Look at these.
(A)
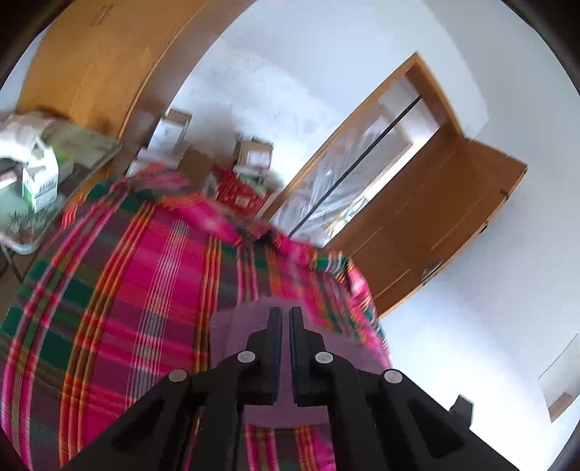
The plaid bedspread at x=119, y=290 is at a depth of 0.216 metres.
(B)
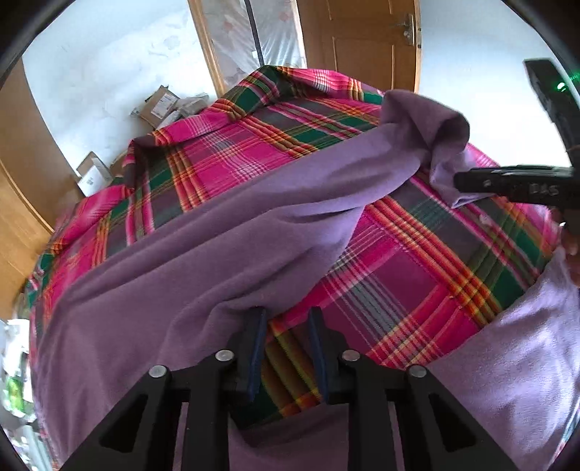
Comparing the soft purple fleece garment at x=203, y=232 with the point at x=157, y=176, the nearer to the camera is the soft purple fleece garment at x=203, y=232.
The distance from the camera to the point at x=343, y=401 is 0.065 metres.
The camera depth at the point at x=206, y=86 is 0.923 metres.
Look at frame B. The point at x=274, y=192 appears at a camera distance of 0.156 metres.
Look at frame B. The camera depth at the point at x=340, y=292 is 0.136 metres.
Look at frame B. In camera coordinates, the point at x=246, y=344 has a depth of 0.086 metres.
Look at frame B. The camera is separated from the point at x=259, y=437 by 0.087 metres.
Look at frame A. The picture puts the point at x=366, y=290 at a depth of 0.649 metres.
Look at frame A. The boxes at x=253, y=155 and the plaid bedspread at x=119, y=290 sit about 1.114 metres from each other.
